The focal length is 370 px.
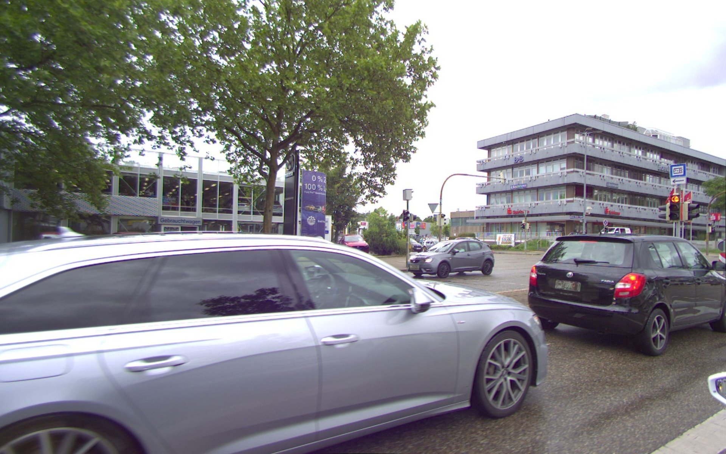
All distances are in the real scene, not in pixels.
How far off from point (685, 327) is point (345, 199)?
34.7 metres

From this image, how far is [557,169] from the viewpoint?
5206cm

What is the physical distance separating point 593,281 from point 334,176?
3668 centimetres

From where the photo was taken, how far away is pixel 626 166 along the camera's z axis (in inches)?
2351

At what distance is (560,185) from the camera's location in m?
53.3

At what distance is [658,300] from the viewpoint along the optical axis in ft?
16.2

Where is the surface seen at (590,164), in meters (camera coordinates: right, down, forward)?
(33.07, -9.30, 54.80)

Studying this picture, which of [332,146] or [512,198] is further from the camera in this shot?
[512,198]

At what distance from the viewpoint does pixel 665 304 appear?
4908 mm

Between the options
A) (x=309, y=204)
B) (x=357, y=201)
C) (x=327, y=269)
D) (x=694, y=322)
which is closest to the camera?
(x=327, y=269)

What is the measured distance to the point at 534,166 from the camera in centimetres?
5683

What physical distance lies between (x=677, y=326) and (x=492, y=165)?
2421 inches

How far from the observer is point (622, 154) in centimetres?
5669

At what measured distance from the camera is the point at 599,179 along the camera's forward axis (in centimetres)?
5357

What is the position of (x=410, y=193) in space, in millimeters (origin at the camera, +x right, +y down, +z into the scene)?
(2317, -1798, 19384)

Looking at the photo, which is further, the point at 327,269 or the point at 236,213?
the point at 236,213

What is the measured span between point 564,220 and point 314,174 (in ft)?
127

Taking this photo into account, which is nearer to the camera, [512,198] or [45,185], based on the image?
[45,185]

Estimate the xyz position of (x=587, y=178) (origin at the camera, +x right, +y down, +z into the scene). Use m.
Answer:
(30.98, -6.97, 52.08)

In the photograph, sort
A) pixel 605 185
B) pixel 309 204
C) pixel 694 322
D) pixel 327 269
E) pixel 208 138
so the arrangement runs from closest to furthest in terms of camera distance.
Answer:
pixel 327 269
pixel 694 322
pixel 208 138
pixel 309 204
pixel 605 185

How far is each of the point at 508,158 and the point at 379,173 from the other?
157ft

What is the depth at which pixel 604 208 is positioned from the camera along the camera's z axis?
54.2m

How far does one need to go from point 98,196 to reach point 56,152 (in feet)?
11.3
